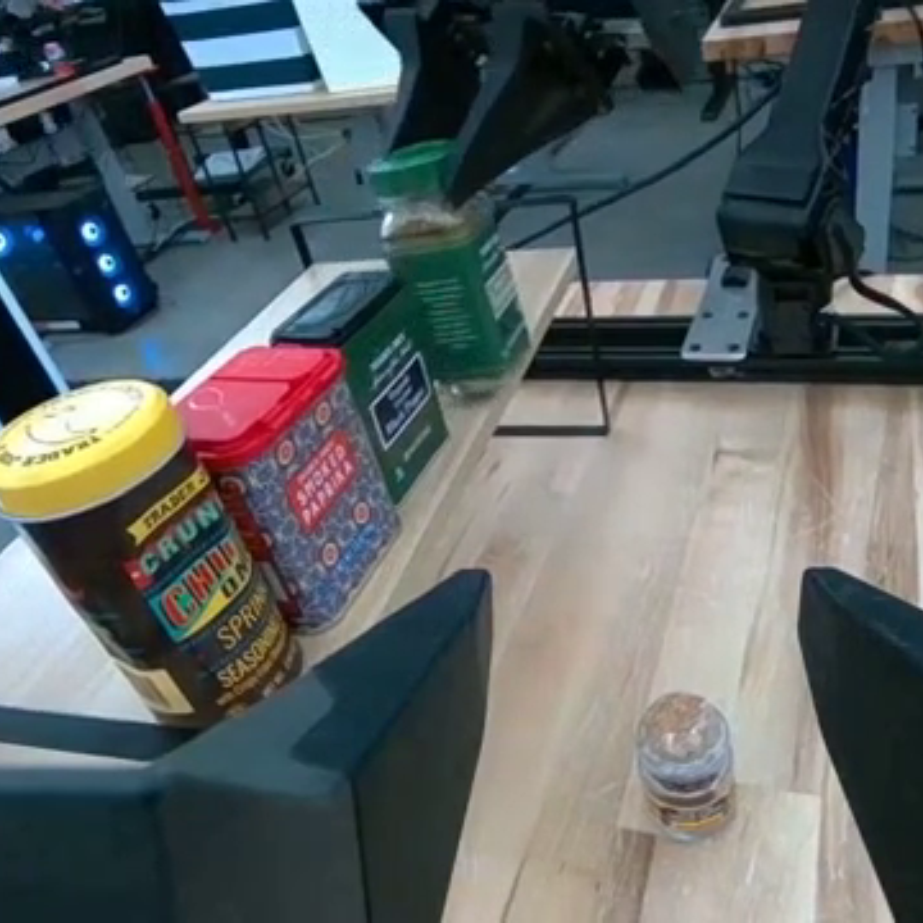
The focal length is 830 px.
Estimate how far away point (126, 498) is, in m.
0.213
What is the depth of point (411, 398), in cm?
34.7
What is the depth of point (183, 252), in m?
3.984
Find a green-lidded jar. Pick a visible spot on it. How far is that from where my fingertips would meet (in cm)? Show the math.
Where the fingertips would meet: pixel (659, 614), depth ≈ 11.0 cm
Green-lidded jar: pixel (442, 247), depth ≈ 34.9 cm
Ahead = object depth - fingertip depth = 34.9 - 11.0 = 23.9 cm
Right of the fingertips ≈ -6.9 cm
Down from the fingertips ≈ -11.2 cm
Straight-line distance = √(ahead² + right² + down²) = √(23.9² + (-6.9)² + (-11.2)²) = 27.3 cm
